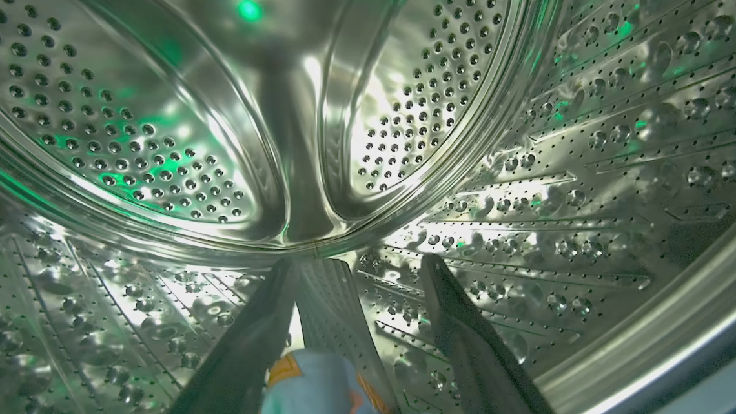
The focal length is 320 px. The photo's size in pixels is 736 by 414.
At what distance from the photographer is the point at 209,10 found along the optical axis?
233mm

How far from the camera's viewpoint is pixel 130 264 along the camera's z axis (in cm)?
28.5

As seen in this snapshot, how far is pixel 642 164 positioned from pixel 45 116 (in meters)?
0.46

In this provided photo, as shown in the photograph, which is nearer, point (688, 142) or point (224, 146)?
point (688, 142)

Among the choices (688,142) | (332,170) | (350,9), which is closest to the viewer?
(688,142)

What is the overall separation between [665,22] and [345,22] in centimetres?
23.3

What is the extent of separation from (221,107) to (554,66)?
0.31 metres

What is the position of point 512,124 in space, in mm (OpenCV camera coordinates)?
(150, -86, 328)

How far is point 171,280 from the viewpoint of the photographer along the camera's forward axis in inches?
11.61

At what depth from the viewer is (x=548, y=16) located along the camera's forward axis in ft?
0.92

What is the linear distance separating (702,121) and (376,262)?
28.1 cm

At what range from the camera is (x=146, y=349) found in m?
0.23

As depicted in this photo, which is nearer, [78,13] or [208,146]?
[78,13]

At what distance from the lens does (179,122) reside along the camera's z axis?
28.8 centimetres

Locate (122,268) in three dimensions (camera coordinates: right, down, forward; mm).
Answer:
(-222, 56, 277)

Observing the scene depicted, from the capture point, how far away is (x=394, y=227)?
377 millimetres

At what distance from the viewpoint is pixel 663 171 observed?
0.670ft

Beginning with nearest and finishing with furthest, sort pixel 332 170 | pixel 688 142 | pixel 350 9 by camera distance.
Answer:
pixel 688 142
pixel 350 9
pixel 332 170

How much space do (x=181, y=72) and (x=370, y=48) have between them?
168 mm

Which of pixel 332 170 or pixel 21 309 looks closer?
pixel 21 309

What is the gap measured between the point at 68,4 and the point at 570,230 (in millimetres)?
414

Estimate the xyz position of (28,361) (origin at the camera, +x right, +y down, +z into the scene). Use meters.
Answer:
(-0.208, 0.095, 0.178)

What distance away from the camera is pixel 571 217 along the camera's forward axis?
253 mm
